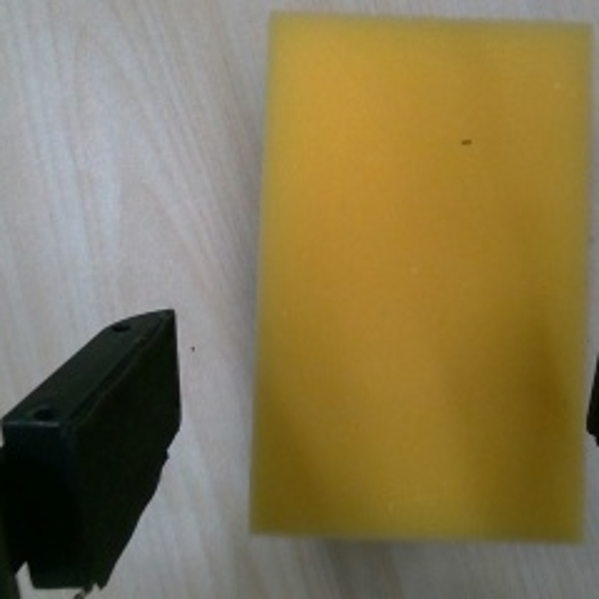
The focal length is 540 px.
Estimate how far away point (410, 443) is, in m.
0.118
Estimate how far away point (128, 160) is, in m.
0.147
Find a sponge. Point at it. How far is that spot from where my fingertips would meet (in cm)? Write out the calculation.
Where the fingertips would meet: pixel (373, 330), depth ≈ 11.2 cm
Sponge: pixel (423, 273), depth ≈ 11.7 cm
Forward = object depth − fingertip depth = 11.7 − 11.2 = 0.5 cm
Right of the fingertips ≈ 1.1 cm
Down from the fingertips ≈ -1.2 cm
Straight-line distance = √(forward² + right² + down²) = √(0.5² + 1.1² + (-1.2)²) = 1.7 cm
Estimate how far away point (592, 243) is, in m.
0.148
